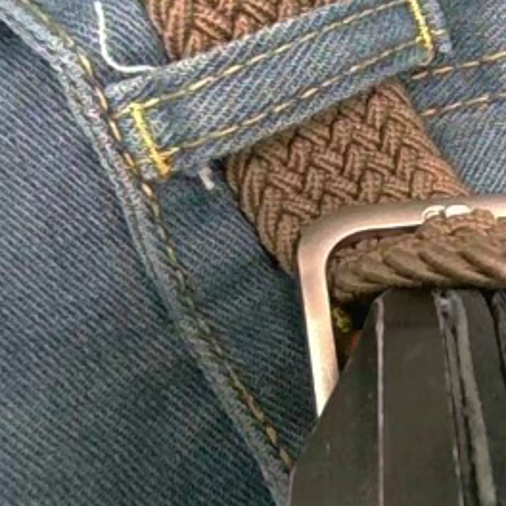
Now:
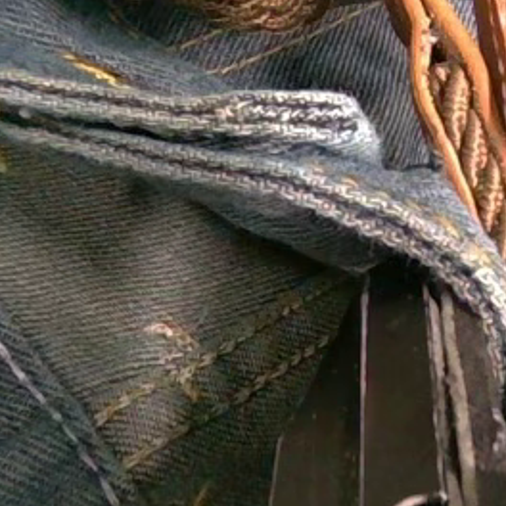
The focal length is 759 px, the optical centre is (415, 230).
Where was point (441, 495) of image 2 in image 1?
on the gripper
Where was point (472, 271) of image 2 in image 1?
moved
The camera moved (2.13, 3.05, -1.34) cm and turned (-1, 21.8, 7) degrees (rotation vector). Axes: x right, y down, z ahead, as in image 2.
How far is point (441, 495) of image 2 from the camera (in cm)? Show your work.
In image 1: it moves with the camera, so can't triangulate
Depth ≈ 5.6 cm
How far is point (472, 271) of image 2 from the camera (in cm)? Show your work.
In image 1: it moved, so can't triangulate
Depth ≈ 7.2 cm
